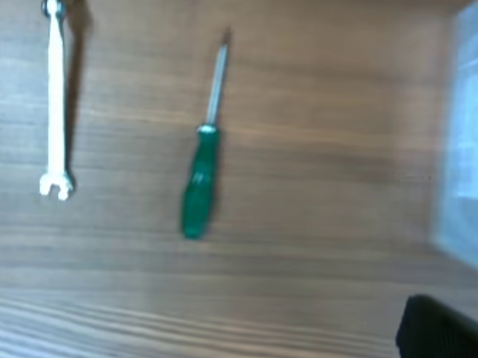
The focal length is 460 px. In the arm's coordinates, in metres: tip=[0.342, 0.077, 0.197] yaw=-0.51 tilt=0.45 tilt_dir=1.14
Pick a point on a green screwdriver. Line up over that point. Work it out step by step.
Green screwdriver: at (199, 189)
Where the gripper would land: (195, 205)
Offset right in the image: about 0.003 m
Offset up in the image: about 0.011 m
Image right, in the arm's axes = (cos(yaw), sin(yaw)) = (cos(-0.51), sin(-0.51)) = (0.873, -0.488)
Image up, in the arm's axes = (-sin(yaw), cos(yaw)) = (0.488, 0.873)
Move = offset right * image right + offset up * image up = 0.003 * (0.873, -0.488) + 0.011 * (0.488, 0.873) = (0.008, 0.008) m
Target = tip + move = (0.342, 0.077) + (0.008, 0.008) = (0.350, 0.085) m
Distance to move = sqrt(0.008^2 + 0.008^2) = 0.011 m
Lined up before moving (within 0.02 m)? 0.011 < 0.02, so yes
